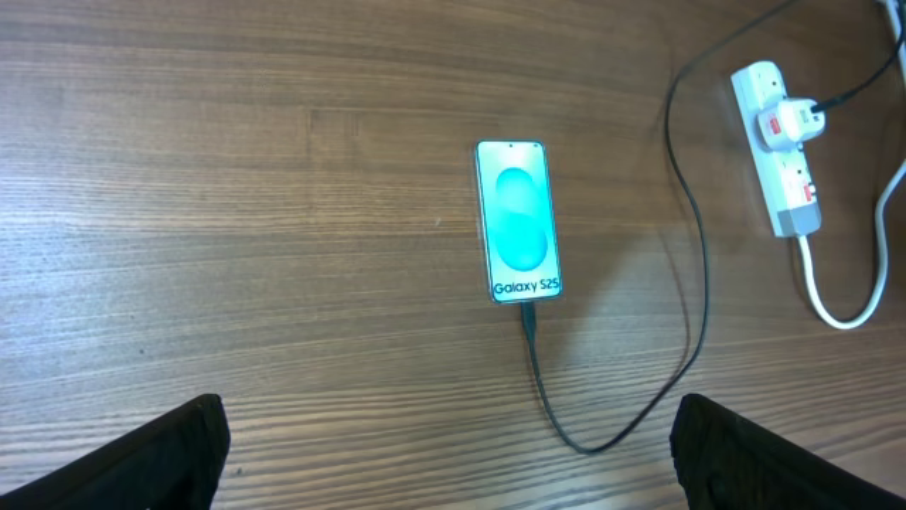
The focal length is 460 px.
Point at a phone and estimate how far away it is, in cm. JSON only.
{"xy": [511, 162], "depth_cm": 41.8}
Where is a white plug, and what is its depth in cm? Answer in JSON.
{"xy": [790, 125], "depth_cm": 48.9}
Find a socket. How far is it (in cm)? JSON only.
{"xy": [787, 186], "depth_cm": 52.0}
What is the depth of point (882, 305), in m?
0.59
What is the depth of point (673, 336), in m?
0.47
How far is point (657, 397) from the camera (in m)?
0.45
